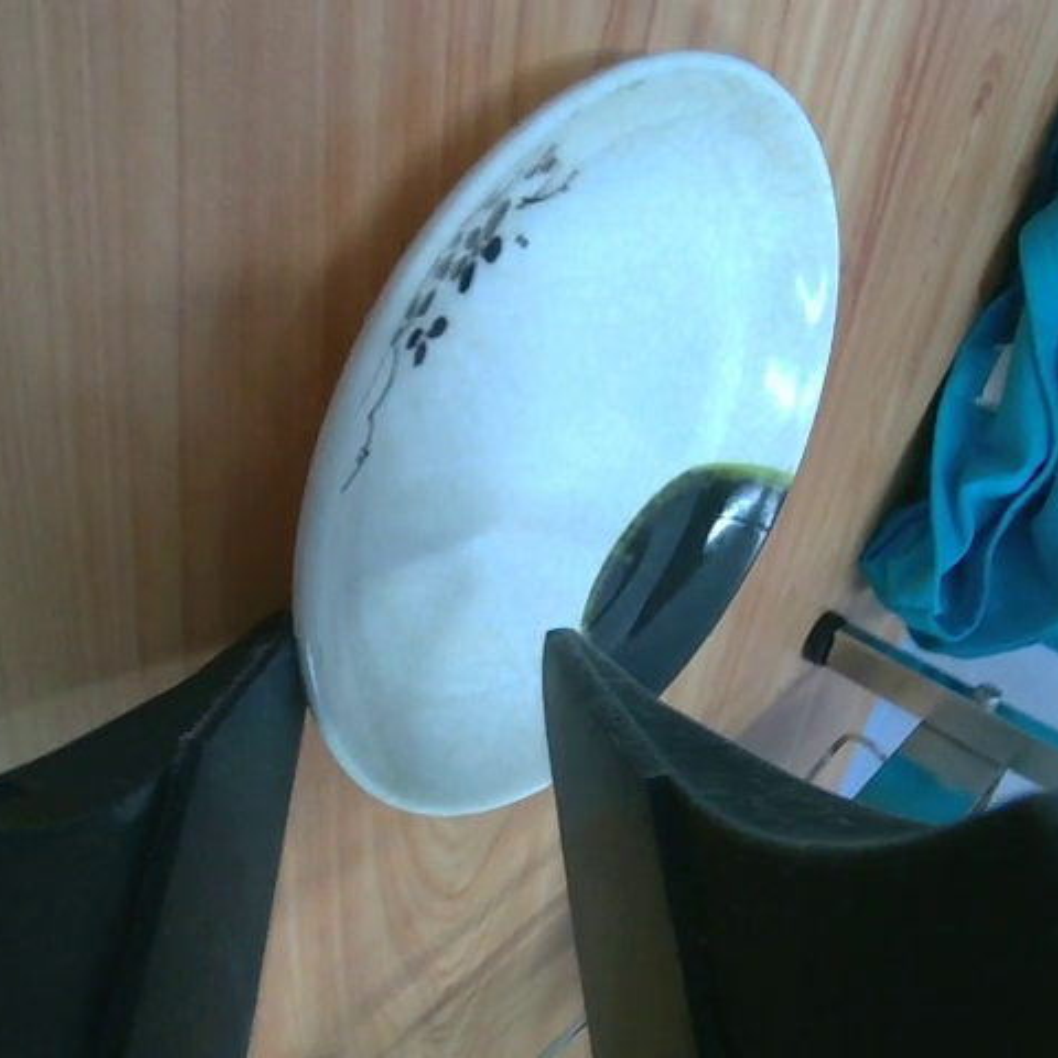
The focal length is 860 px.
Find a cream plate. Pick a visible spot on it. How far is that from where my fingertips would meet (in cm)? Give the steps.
Where the fingertips would meet: at (416, 644), depth: about 14.9 cm
Cream plate: at (607, 320), depth: about 16.0 cm
Ahead = object depth - fingertip depth = 16.0 - 14.9 = 1.1 cm
Right of the fingertips: about 3.5 cm
Down from the fingertips: about -5.9 cm
Distance = sqrt(ahead^2 + right^2 + down^2) = sqrt(1.1^2 + 3.5^2 + (-5.9)^2) = 6.9 cm
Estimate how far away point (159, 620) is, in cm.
13.2
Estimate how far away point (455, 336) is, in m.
0.138
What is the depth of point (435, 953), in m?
0.242
